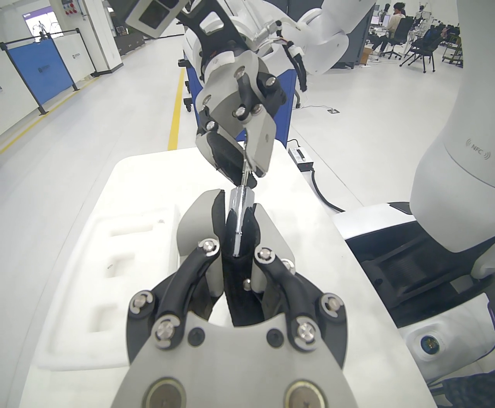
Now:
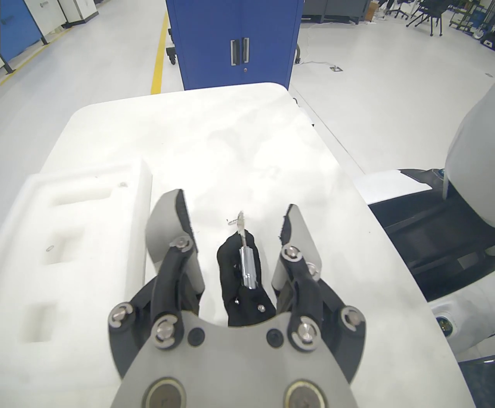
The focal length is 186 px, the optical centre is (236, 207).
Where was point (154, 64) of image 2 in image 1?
[172, 112]
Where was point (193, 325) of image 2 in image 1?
on the gripper
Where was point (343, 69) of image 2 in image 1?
[340, 111]
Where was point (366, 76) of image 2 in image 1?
[361, 116]
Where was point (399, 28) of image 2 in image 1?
[393, 68]
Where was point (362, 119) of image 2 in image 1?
[359, 155]
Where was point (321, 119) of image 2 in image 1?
[320, 157]
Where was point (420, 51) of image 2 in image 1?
[413, 88]
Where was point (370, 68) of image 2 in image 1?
[365, 108]
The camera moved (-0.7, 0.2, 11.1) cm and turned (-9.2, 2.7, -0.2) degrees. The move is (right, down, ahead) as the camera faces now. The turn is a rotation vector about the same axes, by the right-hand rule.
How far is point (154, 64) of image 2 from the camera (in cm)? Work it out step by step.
Same point in image 1: (172, 112)
Lens distortion: too large to triangulate
Depth ≈ 214.9 cm
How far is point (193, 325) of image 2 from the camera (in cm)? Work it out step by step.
Same point in image 1: it moves with the camera, so can't triangulate
Depth ≈ 6.1 cm
